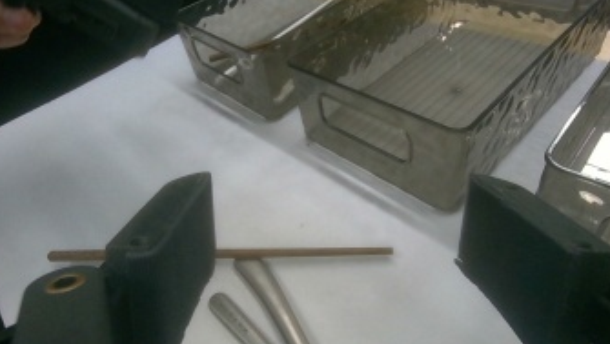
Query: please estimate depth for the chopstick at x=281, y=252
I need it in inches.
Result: Depth: 10.5 inches.
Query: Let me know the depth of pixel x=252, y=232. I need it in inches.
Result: Its depth is about 11.6 inches.
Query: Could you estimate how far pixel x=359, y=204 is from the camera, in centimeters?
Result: It's roughly 29.5 centimeters from the lens.
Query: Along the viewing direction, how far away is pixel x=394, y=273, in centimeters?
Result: Estimated at 25.1 centimeters.
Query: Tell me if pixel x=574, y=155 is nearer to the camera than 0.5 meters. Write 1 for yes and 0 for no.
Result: 1
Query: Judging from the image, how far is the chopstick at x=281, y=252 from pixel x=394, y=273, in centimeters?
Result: Somewhere around 7.5 centimeters.
